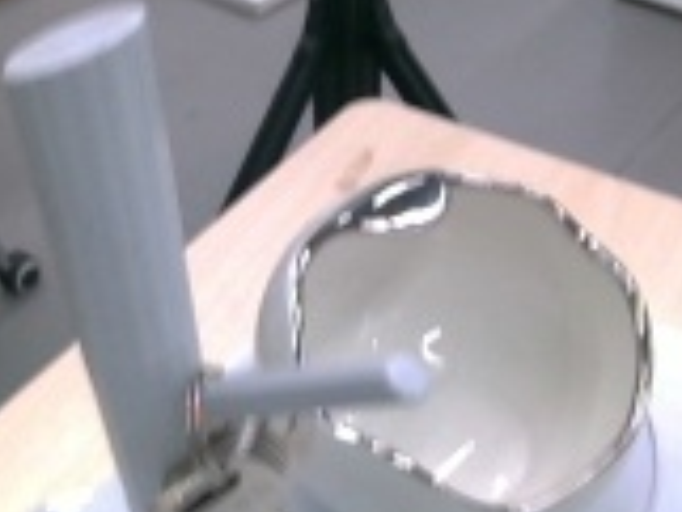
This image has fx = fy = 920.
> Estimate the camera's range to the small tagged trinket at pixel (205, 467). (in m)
The small tagged trinket at pixel (205, 467) sits about 0.161 m away.
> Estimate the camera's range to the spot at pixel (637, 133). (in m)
The spot at pixel (637, 133) sits about 1.647 m away.
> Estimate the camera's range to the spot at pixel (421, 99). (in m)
The spot at pixel (421, 99) sits about 1.336 m away.
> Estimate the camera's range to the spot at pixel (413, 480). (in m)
The spot at pixel (413, 480) sits about 0.271 m away.
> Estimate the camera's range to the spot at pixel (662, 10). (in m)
The spot at pixel (662, 10) sits about 1.970 m away.
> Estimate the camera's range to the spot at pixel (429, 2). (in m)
The spot at pixel (429, 2) sits about 2.019 m away.
